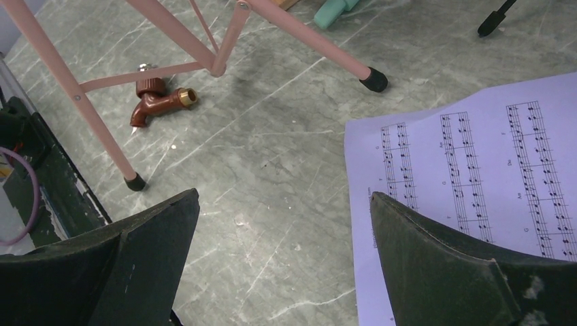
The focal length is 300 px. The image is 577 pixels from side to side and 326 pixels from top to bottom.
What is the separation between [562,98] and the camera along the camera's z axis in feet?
0.777

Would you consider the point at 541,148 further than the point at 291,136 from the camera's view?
No

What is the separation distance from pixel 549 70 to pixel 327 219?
23.3 cm

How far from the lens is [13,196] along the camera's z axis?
49.6 cm

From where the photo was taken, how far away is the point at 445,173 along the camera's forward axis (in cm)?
25.5

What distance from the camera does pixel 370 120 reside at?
29.6cm

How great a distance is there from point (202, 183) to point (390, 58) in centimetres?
25.7

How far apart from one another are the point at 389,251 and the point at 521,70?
246 mm

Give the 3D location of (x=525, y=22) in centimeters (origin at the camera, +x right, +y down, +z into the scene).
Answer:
(21.3, -12.8, 26.8)

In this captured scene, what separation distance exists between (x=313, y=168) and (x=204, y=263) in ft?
0.531

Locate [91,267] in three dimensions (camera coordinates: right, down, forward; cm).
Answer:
(-5.0, 2.6, 7.2)

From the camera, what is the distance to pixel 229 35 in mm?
253

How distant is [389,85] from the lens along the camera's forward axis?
302mm

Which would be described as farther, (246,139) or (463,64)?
(246,139)

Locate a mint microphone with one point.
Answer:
(334,12)

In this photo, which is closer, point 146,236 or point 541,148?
point 146,236

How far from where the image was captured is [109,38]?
1.703 ft

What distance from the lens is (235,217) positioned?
0.329 m
